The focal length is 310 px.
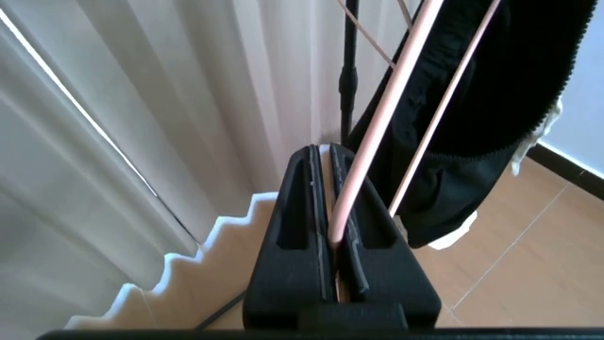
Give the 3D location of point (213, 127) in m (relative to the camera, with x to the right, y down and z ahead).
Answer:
(-0.248, -0.126, 0.895)

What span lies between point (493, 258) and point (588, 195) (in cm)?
52.8

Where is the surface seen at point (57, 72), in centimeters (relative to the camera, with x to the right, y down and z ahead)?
(-45.4, -18.4, 57.3)

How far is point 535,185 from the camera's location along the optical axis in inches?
50.57

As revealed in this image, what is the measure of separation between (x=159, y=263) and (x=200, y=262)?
0.148 meters

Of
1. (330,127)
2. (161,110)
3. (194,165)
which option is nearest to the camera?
(161,110)

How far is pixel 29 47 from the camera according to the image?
0.526 m

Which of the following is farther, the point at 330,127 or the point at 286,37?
the point at 330,127

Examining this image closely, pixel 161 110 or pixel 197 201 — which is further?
pixel 197 201

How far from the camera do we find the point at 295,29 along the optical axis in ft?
2.706

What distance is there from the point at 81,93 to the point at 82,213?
0.355 m

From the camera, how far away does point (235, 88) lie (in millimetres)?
842

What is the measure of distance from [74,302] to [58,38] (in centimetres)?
84.9

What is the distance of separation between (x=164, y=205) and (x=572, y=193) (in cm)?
156.6

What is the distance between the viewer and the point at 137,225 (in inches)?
38.94

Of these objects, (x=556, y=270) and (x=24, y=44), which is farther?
(x=556, y=270)

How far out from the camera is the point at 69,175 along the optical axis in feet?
2.414

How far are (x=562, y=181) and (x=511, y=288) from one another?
1.857ft

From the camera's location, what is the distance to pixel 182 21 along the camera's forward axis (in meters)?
0.648

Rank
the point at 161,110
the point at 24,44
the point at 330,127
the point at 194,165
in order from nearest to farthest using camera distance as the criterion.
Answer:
the point at 24,44
the point at 161,110
the point at 194,165
the point at 330,127

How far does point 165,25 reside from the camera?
0.633 meters

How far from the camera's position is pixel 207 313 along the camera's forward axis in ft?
3.533

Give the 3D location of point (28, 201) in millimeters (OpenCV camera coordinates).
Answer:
(-610, 71, 690)
